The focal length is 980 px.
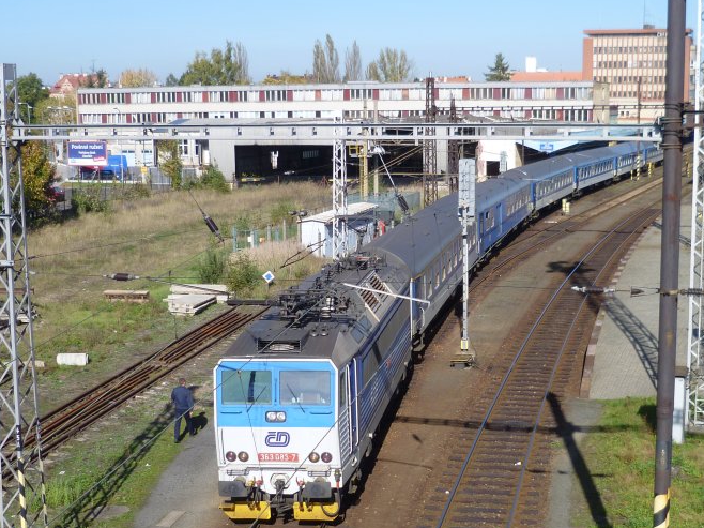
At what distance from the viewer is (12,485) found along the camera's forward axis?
16783 millimetres

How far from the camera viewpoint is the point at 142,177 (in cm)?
7004

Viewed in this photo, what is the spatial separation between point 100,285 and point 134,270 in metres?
2.75

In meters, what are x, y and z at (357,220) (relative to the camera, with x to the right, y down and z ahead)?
(0.19, -1.32, 29.88)

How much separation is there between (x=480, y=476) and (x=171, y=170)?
56038mm

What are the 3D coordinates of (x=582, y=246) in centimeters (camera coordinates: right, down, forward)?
(900, -68, 3785)

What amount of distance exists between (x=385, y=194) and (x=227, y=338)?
24.9m

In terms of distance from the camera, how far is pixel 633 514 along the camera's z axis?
14.1 meters

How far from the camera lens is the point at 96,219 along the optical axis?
52759 millimetres

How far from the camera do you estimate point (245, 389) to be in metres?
13.7

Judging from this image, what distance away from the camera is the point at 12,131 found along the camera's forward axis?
13.1m

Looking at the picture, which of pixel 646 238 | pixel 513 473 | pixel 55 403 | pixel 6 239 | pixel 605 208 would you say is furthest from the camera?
pixel 605 208

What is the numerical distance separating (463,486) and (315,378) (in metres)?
3.72

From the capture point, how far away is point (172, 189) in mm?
68239

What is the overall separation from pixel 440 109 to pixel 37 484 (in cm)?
3317

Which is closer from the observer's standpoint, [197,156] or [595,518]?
[595,518]

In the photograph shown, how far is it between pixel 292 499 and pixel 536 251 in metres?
25.3

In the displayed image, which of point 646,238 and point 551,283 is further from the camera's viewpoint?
point 646,238

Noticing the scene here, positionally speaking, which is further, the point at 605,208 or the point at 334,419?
the point at 605,208

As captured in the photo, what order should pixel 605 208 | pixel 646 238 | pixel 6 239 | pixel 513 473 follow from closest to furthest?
1. pixel 6 239
2. pixel 513 473
3. pixel 646 238
4. pixel 605 208

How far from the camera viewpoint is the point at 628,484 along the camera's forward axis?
15.1 meters

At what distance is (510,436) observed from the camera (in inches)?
699

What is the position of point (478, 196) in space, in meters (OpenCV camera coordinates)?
(4.32, -2.30, 33.36)
